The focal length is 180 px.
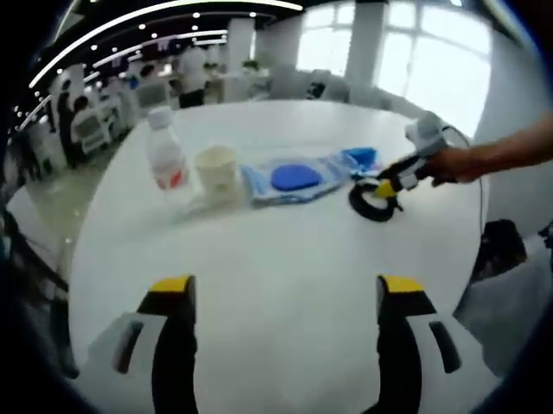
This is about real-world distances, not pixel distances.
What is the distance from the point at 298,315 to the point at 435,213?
1.389ft

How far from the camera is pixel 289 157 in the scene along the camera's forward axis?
17.80 inches

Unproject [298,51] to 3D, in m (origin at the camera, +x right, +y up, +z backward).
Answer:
(0.311, 3.265, -2.939)

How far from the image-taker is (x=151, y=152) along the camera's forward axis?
0.634 ft

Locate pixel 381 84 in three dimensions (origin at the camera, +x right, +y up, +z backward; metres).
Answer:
(1.476, 1.797, -2.071)

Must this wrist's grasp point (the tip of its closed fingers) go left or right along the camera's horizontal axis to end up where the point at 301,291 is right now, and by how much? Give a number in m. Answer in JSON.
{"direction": "right", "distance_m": 0.024}

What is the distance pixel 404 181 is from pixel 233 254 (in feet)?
1.029

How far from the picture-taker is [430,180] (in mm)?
483

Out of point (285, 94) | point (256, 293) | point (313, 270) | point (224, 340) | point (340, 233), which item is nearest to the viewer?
point (224, 340)

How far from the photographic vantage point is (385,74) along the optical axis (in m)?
1.916

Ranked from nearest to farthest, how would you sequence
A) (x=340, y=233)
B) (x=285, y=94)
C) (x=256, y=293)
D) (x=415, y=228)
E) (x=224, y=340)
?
(x=224, y=340), (x=256, y=293), (x=340, y=233), (x=415, y=228), (x=285, y=94)

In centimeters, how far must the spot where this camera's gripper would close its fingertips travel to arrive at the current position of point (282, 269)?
11.4

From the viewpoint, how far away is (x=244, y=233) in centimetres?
27.0

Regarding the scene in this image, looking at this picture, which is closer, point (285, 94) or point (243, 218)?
point (243, 218)

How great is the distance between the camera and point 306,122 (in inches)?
27.46

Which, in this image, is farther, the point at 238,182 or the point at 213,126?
the point at 213,126

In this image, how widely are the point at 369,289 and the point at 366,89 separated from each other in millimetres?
1743

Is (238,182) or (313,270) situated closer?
(313,270)

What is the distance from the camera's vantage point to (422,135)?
23.9cm

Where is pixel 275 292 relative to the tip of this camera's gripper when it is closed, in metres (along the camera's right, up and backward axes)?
(-0.008, -0.059, -0.083)

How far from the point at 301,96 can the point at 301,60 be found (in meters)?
1.959

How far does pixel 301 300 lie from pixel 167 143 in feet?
0.874

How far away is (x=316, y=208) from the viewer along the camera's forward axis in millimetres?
326

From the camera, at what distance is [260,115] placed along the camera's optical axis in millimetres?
713

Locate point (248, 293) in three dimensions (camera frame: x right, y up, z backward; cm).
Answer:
(-4.3, -11.0, -20.2)

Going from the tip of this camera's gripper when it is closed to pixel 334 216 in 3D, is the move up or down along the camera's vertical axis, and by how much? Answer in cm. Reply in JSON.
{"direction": "up", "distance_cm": 2.8}

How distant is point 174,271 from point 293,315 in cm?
16.6
